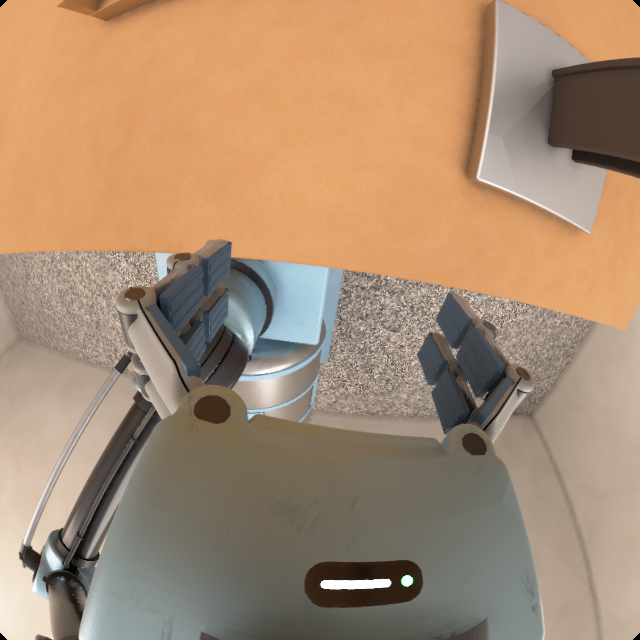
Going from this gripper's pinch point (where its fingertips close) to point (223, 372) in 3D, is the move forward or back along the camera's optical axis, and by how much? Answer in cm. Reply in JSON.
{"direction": "forward", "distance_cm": 20.5}

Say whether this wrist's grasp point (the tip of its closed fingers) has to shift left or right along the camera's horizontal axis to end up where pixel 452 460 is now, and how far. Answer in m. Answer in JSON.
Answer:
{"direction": "right", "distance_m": 0.021}

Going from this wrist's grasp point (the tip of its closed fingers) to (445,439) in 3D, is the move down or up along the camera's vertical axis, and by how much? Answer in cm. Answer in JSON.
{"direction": "down", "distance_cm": 3.9}

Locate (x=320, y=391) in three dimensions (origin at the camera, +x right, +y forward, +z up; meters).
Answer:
(0.003, 1.609, -0.437)

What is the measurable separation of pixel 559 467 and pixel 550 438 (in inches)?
10.42

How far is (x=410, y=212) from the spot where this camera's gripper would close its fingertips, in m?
0.28

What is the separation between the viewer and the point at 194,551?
0.084 ft

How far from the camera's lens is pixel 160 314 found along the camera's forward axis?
72 millimetres

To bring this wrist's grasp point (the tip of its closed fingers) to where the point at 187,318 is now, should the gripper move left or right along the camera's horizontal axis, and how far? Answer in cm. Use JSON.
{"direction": "left", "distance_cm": 6.1}

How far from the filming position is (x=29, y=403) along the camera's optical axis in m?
1.15

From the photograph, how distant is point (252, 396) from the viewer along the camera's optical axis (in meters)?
0.64

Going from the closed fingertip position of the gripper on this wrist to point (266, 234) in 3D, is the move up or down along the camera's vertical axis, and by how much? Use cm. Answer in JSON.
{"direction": "up", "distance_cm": 11.7}

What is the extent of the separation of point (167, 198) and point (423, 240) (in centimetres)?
40.1

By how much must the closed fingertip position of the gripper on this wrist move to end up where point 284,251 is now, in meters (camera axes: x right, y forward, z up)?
(-0.062, 0.245, 0.094)

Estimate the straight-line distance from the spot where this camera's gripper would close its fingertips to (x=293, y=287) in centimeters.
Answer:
41.4

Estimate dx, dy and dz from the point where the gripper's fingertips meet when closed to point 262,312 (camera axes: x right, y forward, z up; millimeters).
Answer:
(-114, 342, 5)

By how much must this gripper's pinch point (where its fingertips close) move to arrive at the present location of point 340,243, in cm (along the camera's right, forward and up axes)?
(2.2, 23.4, 10.3)

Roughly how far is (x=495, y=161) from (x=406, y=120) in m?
0.13

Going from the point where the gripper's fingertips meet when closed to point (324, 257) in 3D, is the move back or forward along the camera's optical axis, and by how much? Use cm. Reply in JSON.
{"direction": "forward", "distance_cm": 24.8}

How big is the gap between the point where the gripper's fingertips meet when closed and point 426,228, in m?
0.29
